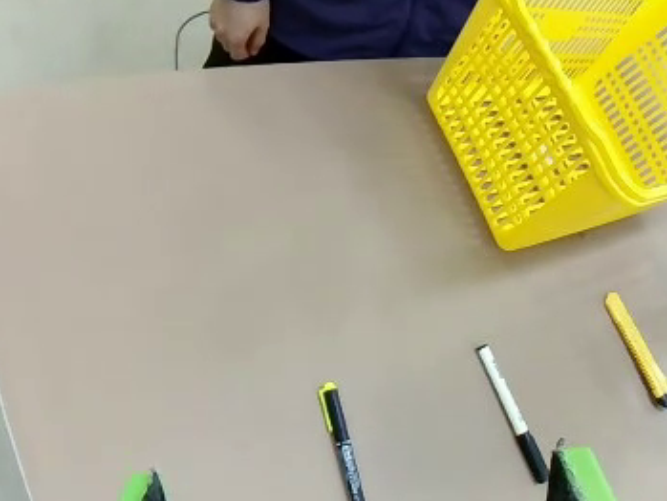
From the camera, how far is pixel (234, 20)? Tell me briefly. From where the picture was taken, pixel (234, 20) is about 91.0 centimeters away.
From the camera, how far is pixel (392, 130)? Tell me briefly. From where the picture was taken, pixel (392, 130) is about 67.7 centimeters away.
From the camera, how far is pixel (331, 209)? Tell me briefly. From where the picture was taken, pixel (331, 209) is about 60.6 centimeters away.
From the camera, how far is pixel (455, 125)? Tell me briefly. From where the picture was taken, pixel (455, 125) is about 67.7 centimeters away.
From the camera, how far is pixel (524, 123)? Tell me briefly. From where the picture was taken, pixel (524, 123) is about 59.0 centimeters away.
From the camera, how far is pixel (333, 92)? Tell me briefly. From where the picture was taken, pixel (333, 92) is about 66.3 centimeters away.
